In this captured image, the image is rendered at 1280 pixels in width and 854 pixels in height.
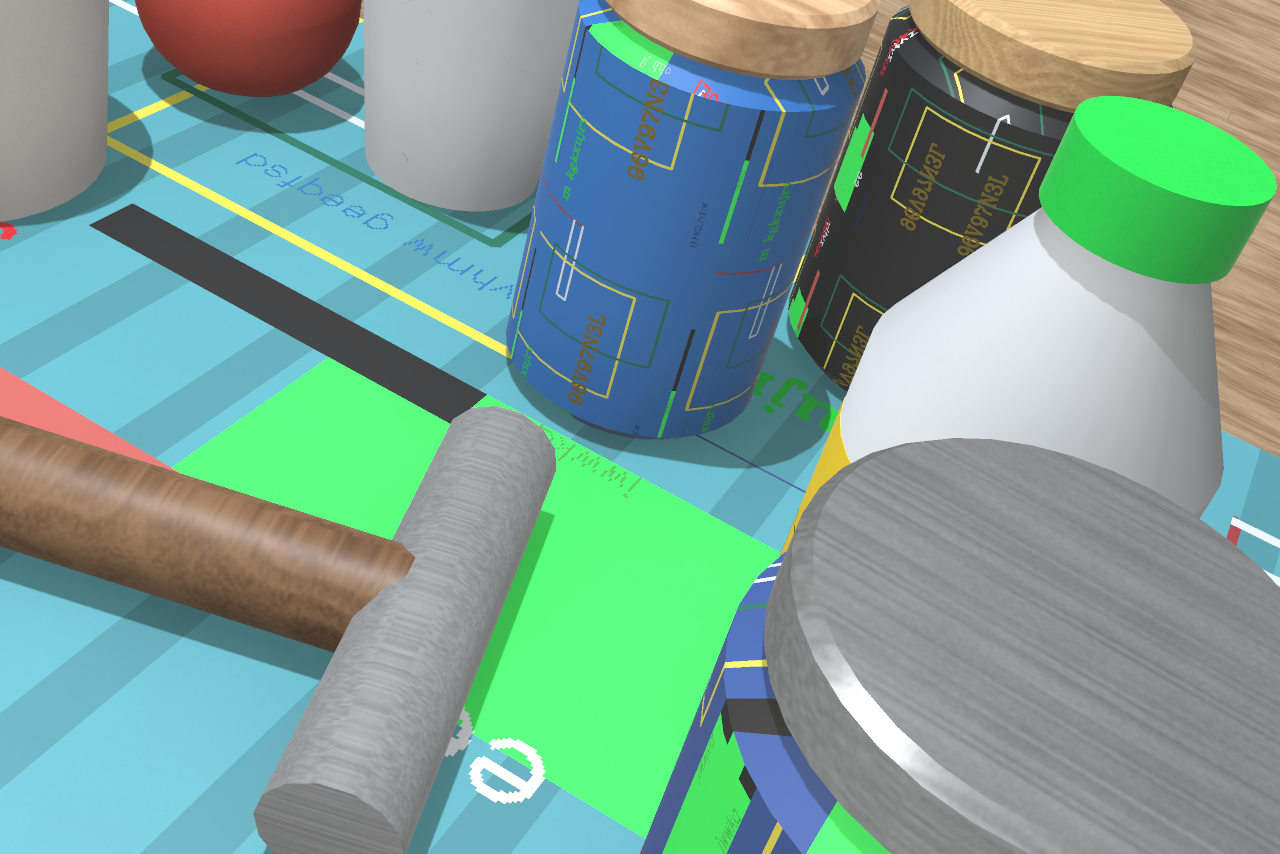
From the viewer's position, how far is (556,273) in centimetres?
35.4

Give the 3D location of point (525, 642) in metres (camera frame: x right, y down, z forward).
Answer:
(-0.024, 0.046, 0.316)

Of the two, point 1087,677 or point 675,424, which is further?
point 675,424

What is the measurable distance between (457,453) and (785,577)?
0.156 metres

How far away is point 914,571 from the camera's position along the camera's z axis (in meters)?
0.174

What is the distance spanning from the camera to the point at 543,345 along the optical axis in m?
0.366

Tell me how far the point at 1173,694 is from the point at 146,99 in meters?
0.373

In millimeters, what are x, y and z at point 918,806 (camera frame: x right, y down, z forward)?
(29, 39, 153)

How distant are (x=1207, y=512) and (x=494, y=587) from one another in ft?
0.721

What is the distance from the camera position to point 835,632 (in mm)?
163

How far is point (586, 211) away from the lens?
34.0 centimetres

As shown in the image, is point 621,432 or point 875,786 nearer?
point 875,786

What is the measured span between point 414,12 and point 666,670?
0.636ft

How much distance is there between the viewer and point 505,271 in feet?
1.385

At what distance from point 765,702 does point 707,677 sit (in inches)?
5.78

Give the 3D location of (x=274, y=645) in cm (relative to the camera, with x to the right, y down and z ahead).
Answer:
(-7.4, 4.4, 29.9)

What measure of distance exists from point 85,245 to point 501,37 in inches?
4.82

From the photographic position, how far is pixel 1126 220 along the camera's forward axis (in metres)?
0.205

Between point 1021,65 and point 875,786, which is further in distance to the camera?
point 1021,65

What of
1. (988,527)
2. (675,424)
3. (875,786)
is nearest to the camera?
(875,786)

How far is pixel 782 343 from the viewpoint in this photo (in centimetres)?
42.7

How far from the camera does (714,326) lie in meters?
0.351

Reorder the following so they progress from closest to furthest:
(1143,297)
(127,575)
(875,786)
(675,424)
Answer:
(875,786)
(1143,297)
(127,575)
(675,424)
